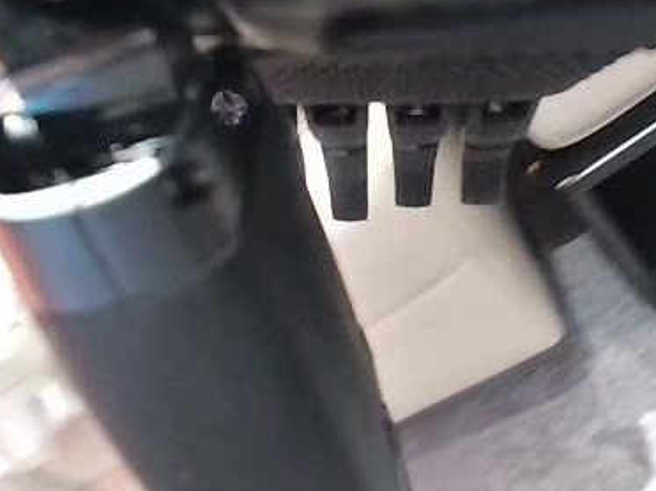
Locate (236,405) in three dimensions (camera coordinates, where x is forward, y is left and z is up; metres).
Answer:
(0.067, 0.011, -0.020)

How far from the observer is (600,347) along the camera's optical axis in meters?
0.528

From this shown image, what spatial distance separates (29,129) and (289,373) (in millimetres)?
39

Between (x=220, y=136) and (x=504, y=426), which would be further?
(x=504, y=426)

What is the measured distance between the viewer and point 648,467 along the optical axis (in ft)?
1.446

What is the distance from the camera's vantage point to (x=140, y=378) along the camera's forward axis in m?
0.063

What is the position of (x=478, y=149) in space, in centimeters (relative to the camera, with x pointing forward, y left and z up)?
(12.0, -3.4, 2.2)

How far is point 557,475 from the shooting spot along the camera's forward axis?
492mm

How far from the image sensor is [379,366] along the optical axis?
43.8 centimetres

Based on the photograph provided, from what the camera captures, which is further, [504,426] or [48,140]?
[504,426]

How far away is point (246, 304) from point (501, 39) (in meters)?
0.039

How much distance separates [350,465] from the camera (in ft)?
0.260

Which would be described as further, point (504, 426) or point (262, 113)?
point (504, 426)

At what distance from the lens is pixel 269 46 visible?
5.6 cm

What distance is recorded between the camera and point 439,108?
0.110m

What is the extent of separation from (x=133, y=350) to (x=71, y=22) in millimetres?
34

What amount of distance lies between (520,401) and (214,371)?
0.567 metres

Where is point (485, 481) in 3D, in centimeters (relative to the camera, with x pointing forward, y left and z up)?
(54.3, -16.3, -24.5)

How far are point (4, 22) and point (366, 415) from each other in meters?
0.066

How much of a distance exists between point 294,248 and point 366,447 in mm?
37

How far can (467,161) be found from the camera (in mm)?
127
